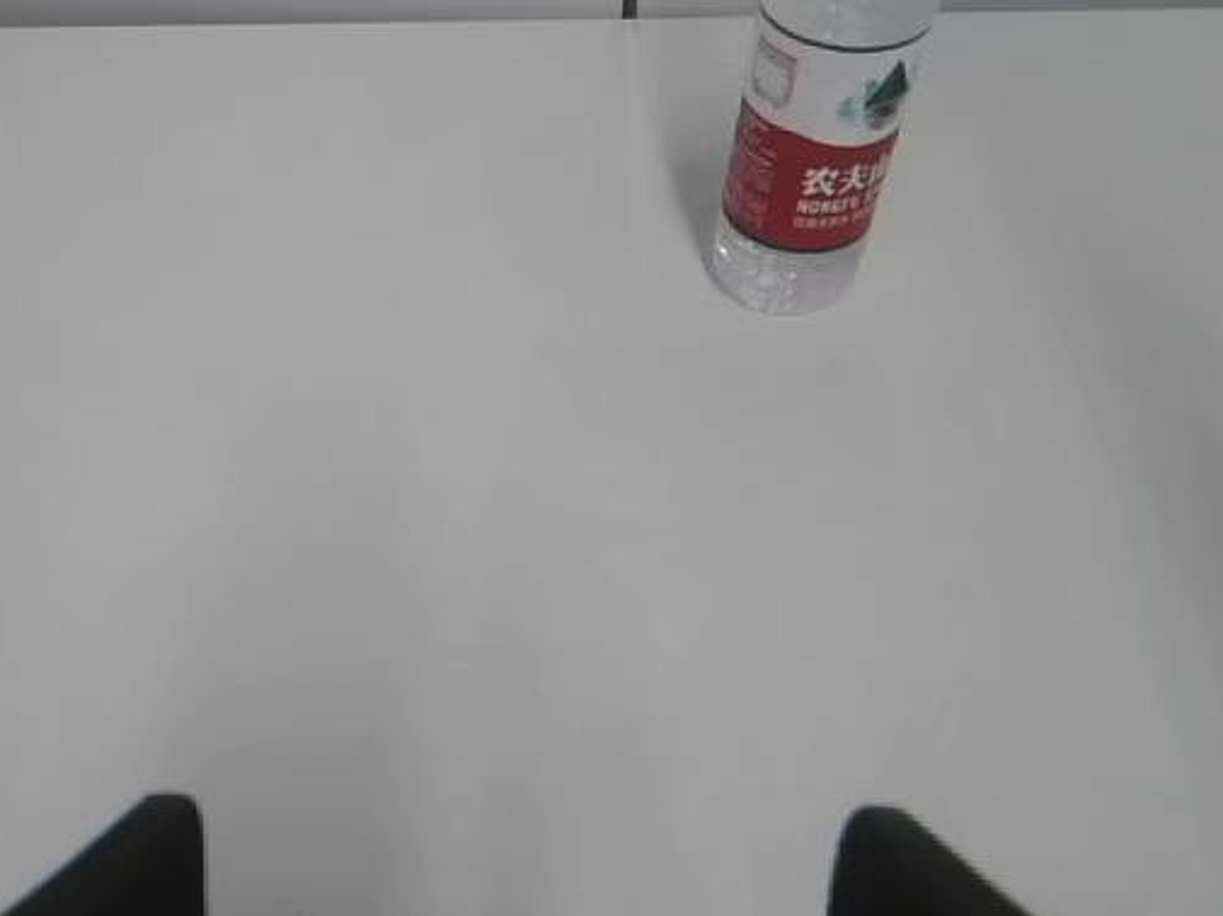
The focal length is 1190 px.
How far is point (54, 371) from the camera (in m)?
0.469
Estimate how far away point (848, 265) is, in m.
0.468
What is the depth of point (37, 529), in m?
0.418
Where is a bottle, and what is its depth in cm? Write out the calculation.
Position in the image: (836, 61)
Edge pixels: (739, 122), (888, 167)
Size in pixels = √((888 − 739)² + (167 − 122)²) = 156 px
Real size ≈ 5.4 cm
Distance from the camera = focal length × real size / size in pixels = 1190 × 5.4 / 156 = 41.2 cm
